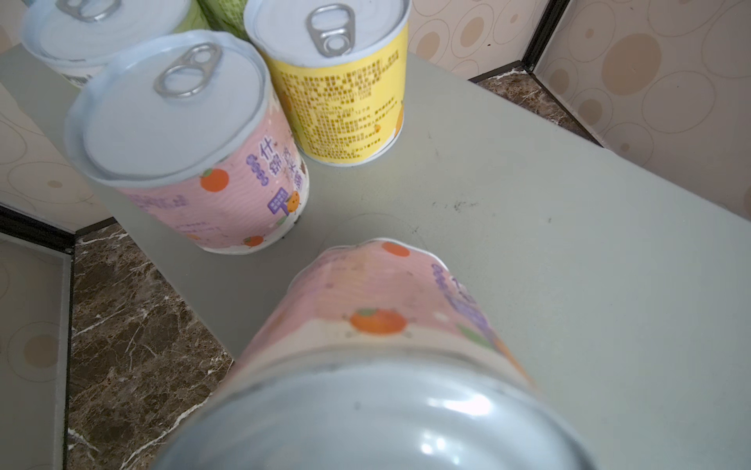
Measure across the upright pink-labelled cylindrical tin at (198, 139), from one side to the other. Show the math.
Physical span: about 7.4 cm
Opposite edges: (151, 215), (255, 49)
Span in pixels = sqrt((255 - 151)^2 + (215 - 49)^2) = 196 px
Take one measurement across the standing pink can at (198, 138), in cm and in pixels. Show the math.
Physical span: about 7.4 cm
Opposite edges: (151, 214), (255, 50)
Span in pixels = sqrt((255 - 151)^2 + (214 - 50)^2) = 194 px
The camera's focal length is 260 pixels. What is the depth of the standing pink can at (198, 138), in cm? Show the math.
Depth = focal length * physical span / span in pixels = 260 * 7.4 / 194 = 9.9 cm
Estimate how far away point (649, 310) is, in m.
0.119
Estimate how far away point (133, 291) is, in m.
0.503
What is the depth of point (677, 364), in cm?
11.0
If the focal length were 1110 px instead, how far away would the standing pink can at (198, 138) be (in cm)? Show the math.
Depth = focal length * physical span / span in pixels = 1110 * 7.4 / 194 = 42.3 cm
